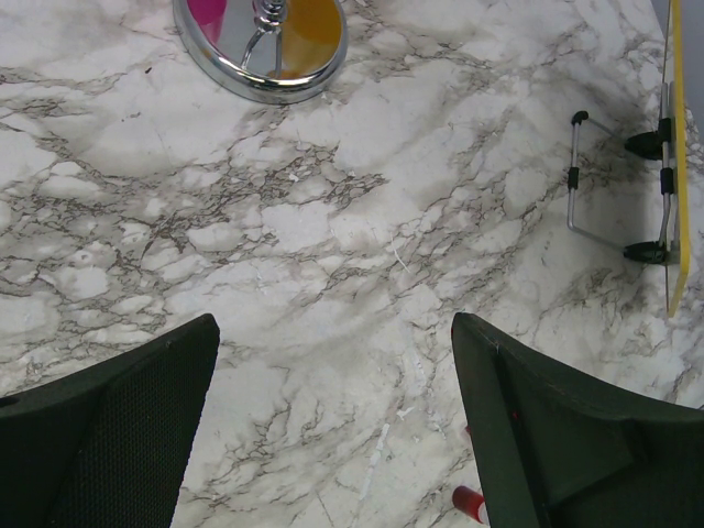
What is the direct line distance between pixel (97,37) and pixel (3,372), in cm?
24.5

What's the 3D distance pixel (394,351) to pixel (682,172), in cm?
28.3

What's the camera's distance to pixel (394,351), in cm?
37.8

Is the camera closer to pixel (34,36) than to pixel (646,365)?
Yep

